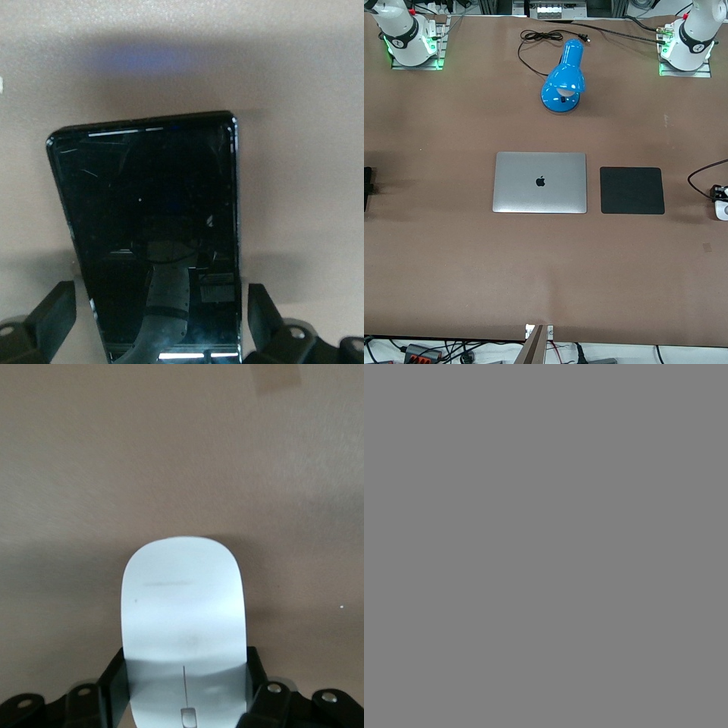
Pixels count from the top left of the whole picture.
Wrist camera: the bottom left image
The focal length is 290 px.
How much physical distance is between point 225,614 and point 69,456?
0.118 meters

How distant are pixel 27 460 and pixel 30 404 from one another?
0.029 m

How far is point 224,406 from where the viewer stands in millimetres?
152

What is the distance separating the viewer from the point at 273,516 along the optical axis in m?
0.155

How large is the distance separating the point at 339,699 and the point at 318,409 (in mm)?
135

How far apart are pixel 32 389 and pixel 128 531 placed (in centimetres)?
9.1

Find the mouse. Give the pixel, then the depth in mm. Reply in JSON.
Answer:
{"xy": [182, 607], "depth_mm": 143}

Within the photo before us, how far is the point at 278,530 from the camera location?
156mm

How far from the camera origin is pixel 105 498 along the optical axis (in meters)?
0.165

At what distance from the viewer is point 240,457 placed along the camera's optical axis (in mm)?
154

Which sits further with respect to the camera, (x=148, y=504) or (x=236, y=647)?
(x=148, y=504)

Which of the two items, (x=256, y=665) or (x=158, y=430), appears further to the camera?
(x=158, y=430)

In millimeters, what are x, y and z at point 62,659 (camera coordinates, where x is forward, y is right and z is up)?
(179, -70, -67)

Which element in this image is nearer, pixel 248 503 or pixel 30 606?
pixel 248 503

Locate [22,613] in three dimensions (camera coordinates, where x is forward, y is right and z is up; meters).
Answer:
(0.179, -0.093, -0.039)

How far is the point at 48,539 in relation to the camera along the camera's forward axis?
172 mm

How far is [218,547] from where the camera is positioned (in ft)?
0.471

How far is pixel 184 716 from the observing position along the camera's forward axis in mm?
146
